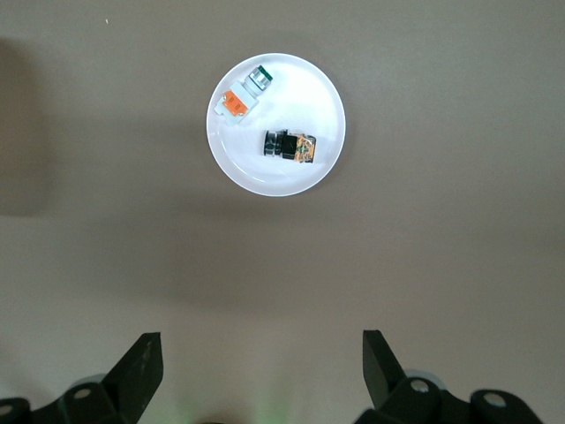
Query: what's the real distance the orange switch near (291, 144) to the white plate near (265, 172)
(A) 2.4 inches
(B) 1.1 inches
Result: (A) 2.4 inches
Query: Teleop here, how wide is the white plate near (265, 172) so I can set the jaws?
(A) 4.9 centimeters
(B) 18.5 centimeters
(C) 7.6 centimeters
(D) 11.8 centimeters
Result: (B) 18.5 centimeters
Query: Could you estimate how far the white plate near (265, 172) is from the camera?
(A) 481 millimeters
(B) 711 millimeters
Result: (A) 481 millimeters
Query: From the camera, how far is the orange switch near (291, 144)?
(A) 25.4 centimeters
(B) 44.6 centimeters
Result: (B) 44.6 centimeters
